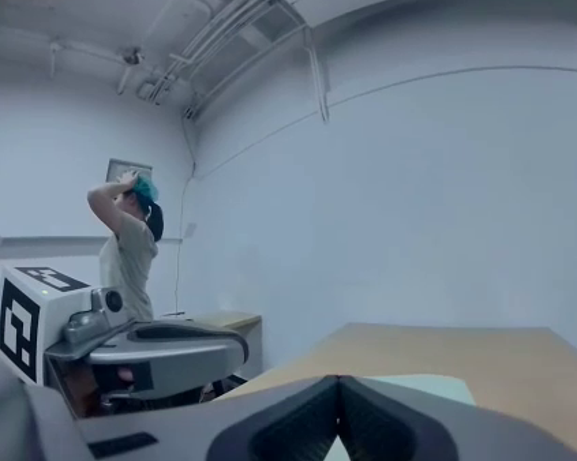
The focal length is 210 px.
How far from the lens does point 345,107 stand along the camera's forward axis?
50.47 inches

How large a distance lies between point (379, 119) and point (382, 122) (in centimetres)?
2.8

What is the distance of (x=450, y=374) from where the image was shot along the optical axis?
1.203ft

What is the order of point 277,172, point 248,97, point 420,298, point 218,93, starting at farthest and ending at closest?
point 218,93
point 248,97
point 277,172
point 420,298

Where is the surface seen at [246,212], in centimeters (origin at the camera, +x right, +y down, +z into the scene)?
(-35.2, -15.6, 177.2)

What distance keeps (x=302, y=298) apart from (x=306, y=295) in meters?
0.041

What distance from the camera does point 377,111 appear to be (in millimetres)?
1134

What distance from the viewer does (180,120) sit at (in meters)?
2.506

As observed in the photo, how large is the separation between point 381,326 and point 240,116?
87.15 inches

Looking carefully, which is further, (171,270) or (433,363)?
(171,270)

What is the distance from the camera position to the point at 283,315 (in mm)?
1411

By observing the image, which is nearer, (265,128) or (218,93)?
(265,128)

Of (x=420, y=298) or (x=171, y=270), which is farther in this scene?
(x=171, y=270)

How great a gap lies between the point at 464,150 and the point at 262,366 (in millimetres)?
2048

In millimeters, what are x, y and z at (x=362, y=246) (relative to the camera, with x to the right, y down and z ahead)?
(405, 80, 1091)

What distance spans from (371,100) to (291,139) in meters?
0.629

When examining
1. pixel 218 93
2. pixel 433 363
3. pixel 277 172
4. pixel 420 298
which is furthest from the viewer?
pixel 218 93

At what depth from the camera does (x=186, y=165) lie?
2516 millimetres

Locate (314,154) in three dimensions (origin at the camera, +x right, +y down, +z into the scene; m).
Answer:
(0.161, -0.514, 1.387)

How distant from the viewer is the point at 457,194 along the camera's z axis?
0.799 meters

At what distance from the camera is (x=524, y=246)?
1.828ft

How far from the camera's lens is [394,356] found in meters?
0.553

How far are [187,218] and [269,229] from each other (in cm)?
129.8
